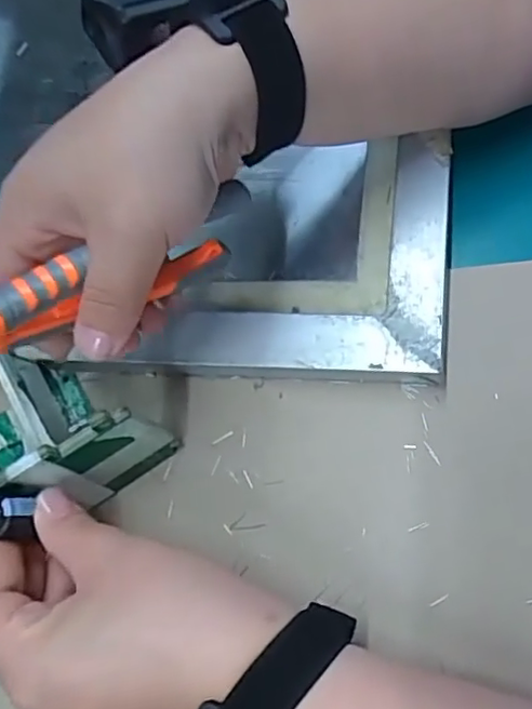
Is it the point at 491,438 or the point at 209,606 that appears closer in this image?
the point at 209,606

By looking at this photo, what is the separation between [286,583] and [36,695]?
0.353 ft

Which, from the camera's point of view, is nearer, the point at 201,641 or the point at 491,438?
the point at 201,641

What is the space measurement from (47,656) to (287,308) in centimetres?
19.3

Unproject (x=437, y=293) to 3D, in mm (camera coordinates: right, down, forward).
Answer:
(90, -31, 304)

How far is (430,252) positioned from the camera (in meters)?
0.311

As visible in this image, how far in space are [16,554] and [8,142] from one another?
0.269 m

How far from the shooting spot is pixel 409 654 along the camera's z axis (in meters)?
0.274

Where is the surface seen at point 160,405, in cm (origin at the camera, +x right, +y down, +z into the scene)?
(-4.8, 2.7, 35.7)

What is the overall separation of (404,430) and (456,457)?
0.096 ft

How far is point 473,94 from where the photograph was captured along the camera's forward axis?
296 millimetres

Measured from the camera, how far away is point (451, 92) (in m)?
0.291

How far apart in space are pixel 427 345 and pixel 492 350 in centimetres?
4.0

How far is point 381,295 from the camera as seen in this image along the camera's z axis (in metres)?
0.334

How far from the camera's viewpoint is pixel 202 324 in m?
0.336

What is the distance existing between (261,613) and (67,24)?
41.6 cm

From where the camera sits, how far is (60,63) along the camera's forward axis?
1.490 feet

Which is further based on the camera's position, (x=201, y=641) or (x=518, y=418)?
(x=518, y=418)

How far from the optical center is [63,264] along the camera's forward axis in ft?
0.853

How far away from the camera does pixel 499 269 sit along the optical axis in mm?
320

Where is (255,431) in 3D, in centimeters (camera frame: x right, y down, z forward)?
(0.1, 4.0, 33.4)
